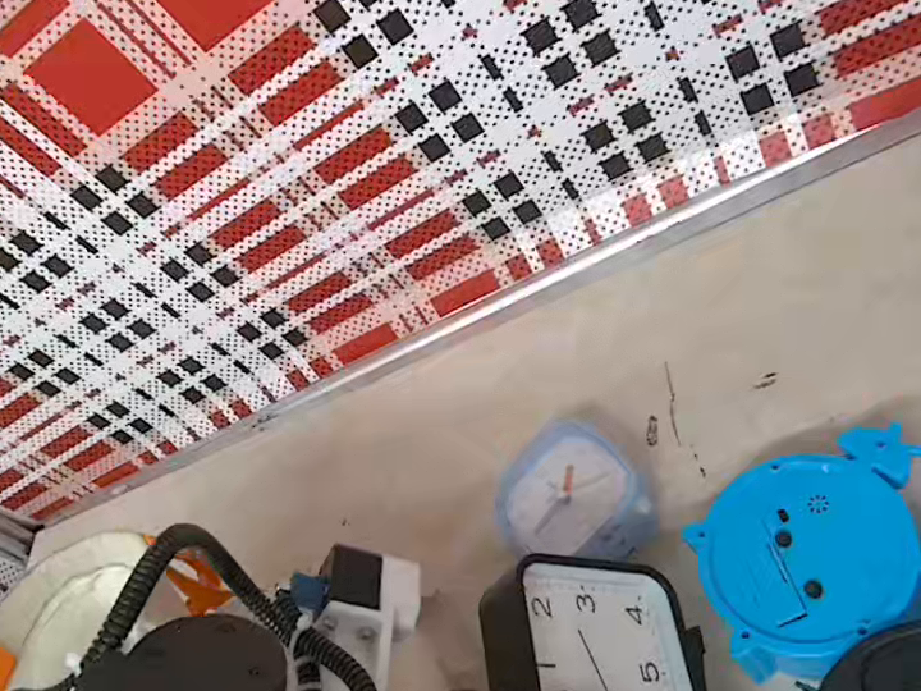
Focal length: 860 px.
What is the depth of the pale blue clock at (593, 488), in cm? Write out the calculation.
True size ~ 10.6 cm
Edge pixels: (499, 488), (651, 488)
Size in pixels = 651 - 499 = 152 px
Depth = focal length * true size / size in pixels = 860 * 10.6 / 152 = 60.0 cm
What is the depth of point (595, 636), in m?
0.494
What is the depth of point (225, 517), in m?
0.830
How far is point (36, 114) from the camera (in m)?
0.654
